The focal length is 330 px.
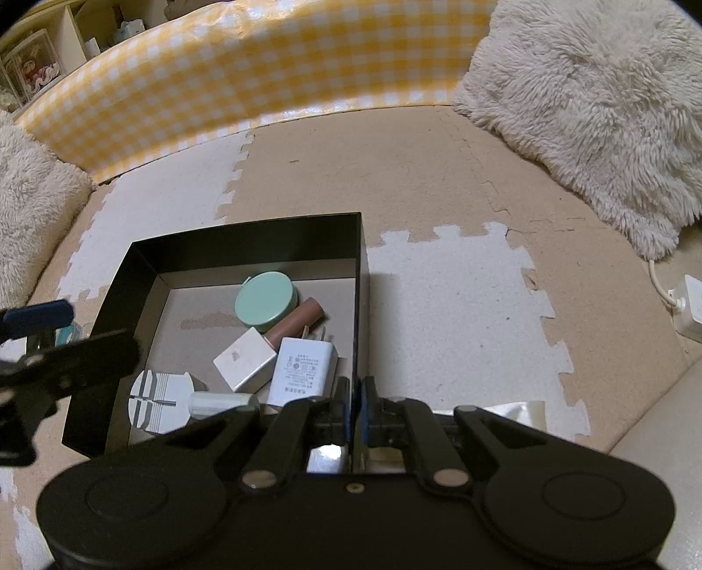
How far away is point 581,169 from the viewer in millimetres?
260

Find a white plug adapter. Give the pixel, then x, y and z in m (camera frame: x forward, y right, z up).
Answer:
(303, 364), at (0.197, -0.034, -0.038)

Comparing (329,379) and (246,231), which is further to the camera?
(246,231)

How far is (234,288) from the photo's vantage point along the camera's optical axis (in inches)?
10.44

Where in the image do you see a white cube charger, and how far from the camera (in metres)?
(245,360), 0.205 metres

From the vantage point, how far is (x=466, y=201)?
0.297 metres

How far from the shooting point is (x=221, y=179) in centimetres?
37.5

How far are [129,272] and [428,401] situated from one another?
25.2 cm

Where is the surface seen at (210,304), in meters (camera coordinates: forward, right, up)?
(0.260, -0.126, -0.001)

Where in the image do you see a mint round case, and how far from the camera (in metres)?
(266,301), 0.237 metres

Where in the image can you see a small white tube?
(222, 401)

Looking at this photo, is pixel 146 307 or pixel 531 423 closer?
pixel 531 423

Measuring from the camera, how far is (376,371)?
0.712 ft

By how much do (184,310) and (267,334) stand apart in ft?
0.337

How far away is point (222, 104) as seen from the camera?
0.399m

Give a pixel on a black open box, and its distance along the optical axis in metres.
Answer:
[361, 263], 0.177 metres

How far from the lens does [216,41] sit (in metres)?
0.292

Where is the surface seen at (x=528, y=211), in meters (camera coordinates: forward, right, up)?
(0.283, 0.169, 0.091)

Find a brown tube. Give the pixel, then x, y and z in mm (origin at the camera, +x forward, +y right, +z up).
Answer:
(296, 320), at (223, -42, -12)

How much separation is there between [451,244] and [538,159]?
0.182m

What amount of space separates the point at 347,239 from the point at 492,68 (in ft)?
0.989

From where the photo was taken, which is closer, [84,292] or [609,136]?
[609,136]

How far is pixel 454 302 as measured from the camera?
9.40 inches
